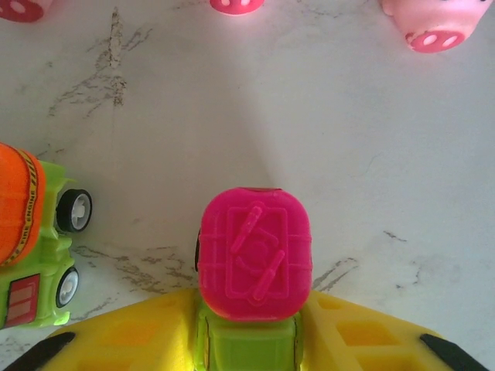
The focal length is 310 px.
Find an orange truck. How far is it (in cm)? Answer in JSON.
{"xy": [40, 216], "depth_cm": 7.5}
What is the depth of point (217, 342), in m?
0.070
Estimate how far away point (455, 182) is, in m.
0.101
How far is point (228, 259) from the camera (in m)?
0.064
